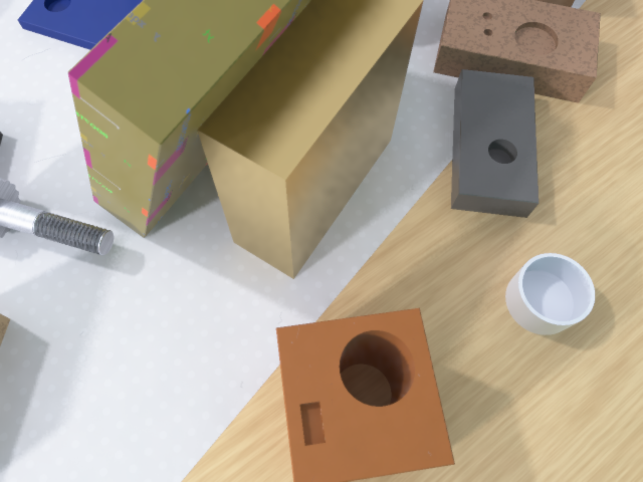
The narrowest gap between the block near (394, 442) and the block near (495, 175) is 9.8 centimeters.
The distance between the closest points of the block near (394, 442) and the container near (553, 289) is 7.1 centimeters.
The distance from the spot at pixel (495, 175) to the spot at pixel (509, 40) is 10.5 centimeters.
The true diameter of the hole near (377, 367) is 3.3 centimeters.
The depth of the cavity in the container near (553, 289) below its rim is 2.1 centimeters.
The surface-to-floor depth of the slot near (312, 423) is 0.4 centimeters.
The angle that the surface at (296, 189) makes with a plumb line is 0°.
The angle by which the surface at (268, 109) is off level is 0°.
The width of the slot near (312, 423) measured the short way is 0.8 centimeters.
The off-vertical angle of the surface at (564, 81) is 0°.
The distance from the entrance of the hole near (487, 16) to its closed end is 0.3 centimeters.
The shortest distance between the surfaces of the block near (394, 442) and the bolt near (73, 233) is 12.1 centimeters.
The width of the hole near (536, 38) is 3.0 centimeters.
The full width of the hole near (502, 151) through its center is 1.9 centimeters.
